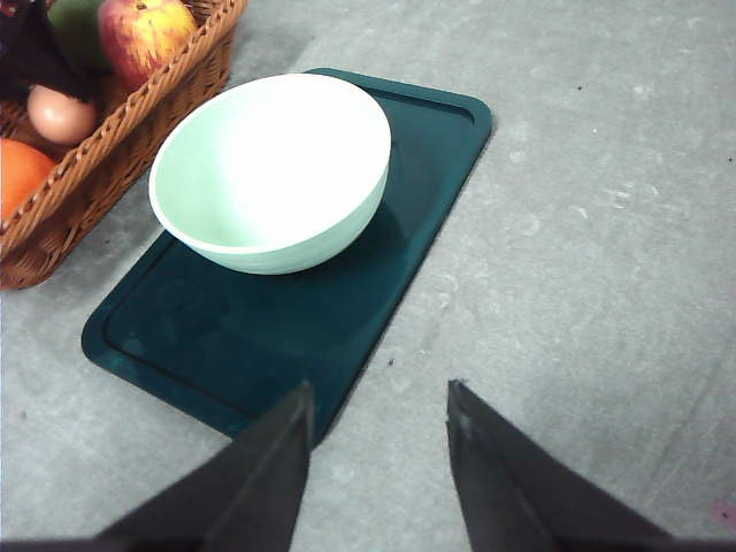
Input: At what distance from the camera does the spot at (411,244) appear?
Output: 0.309 m
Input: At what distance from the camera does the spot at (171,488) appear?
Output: 0.079 m
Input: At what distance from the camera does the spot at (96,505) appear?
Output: 0.255 m
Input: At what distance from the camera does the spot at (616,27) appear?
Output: 0.398 m
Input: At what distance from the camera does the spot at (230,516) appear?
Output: 0.072 m
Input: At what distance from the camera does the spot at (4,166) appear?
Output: 0.319 m
